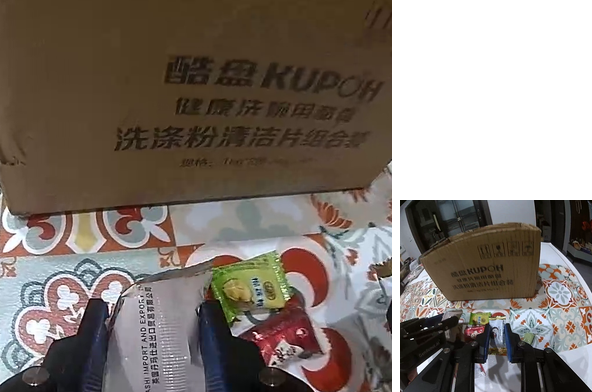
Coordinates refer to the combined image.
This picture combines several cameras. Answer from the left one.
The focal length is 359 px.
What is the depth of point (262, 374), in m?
0.080
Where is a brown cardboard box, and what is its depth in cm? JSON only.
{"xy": [187, 56], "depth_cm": 11.0}
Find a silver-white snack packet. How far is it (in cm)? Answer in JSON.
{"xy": [155, 365], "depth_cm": 10.3}
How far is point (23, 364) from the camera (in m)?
0.144
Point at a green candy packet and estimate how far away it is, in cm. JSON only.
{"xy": [248, 288], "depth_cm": 16.2}
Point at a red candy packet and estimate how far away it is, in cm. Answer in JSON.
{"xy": [283, 339], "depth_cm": 14.4}
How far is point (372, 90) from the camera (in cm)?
13.5
